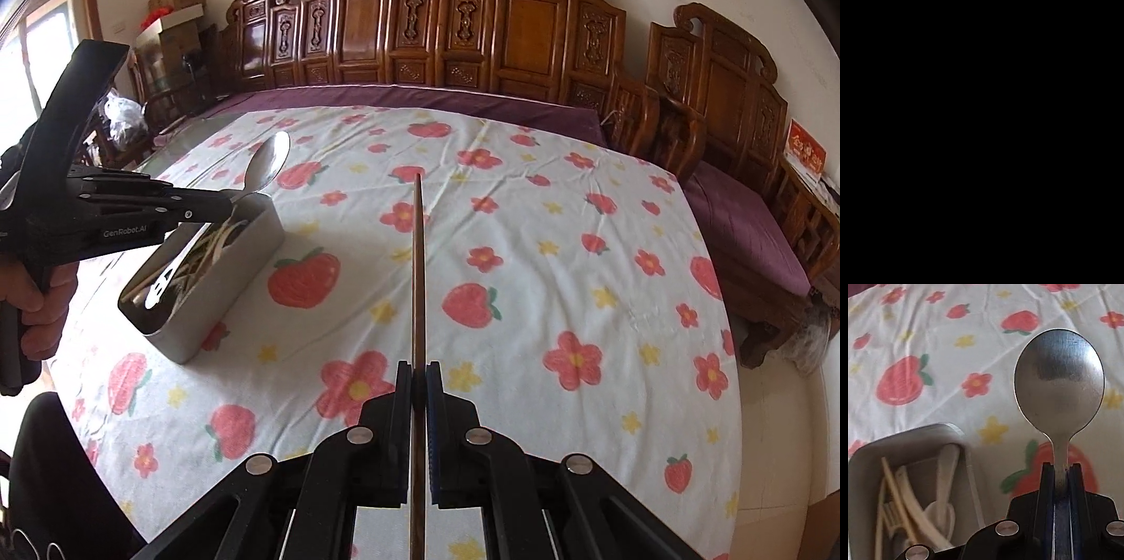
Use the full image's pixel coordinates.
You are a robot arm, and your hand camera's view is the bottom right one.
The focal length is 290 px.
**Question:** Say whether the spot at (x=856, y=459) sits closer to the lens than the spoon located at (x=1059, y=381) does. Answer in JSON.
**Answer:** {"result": false}

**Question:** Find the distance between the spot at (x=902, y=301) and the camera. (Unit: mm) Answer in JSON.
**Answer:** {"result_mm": 471}

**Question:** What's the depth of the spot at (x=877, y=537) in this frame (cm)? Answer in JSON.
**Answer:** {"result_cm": 24.2}

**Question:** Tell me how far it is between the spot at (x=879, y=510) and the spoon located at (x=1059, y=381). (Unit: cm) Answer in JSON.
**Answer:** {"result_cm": 22.3}

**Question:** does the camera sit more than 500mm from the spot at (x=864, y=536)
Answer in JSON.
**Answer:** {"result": false}

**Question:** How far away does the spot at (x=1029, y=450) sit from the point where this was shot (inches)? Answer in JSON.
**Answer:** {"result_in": 10.7}

